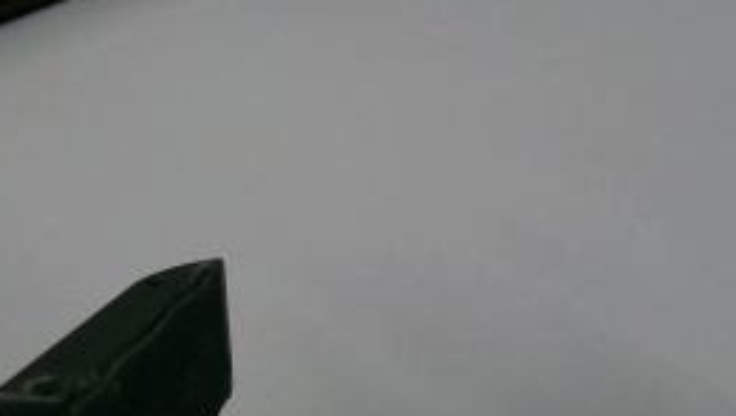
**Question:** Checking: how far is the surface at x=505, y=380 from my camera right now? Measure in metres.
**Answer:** 0.177 metres

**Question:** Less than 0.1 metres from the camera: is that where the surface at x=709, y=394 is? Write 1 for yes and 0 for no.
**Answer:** 0

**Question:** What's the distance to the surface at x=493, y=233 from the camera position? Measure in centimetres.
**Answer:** 22.2 centimetres

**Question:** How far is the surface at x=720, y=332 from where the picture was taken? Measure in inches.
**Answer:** 7.0 inches

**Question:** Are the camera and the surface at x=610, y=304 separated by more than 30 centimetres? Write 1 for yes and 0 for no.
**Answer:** 0

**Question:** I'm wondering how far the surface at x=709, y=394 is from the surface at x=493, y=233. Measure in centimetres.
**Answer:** 8.9 centimetres

